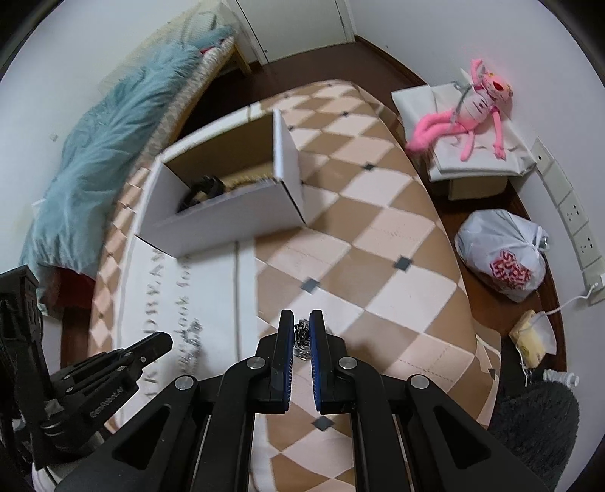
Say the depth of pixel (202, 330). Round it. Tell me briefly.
The depth is 9 in.
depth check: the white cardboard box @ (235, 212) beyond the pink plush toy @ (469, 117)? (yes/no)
no
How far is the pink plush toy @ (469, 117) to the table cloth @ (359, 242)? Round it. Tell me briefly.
About 25 in apart.
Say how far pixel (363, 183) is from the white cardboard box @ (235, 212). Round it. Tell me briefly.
approx 5 in
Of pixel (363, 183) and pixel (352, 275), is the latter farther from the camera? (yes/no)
no
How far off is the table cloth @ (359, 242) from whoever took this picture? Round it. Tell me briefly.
About 8 in.
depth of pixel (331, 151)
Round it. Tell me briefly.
Somewhere near 10 in.
